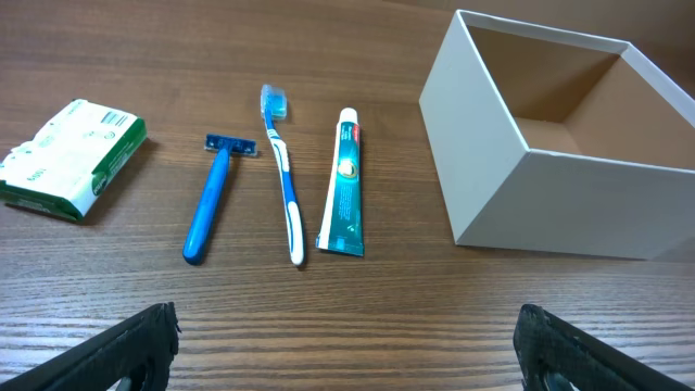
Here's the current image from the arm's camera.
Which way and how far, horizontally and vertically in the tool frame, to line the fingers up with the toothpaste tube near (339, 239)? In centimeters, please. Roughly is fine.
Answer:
Left by 1 centimeter, down by 7 centimeters.
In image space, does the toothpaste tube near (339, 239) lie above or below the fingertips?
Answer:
In the 2D image, the toothpaste tube near (339, 239) is above the fingertips.
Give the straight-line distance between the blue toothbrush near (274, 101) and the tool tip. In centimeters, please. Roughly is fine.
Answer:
28 centimeters.
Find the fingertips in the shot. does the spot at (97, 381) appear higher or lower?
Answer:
In the shot, the spot at (97, 381) appears lower than the fingertips.
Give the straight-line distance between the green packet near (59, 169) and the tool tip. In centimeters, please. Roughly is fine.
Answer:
23 centimeters.
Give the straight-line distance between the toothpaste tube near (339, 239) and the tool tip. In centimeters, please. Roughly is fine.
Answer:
16 centimeters.
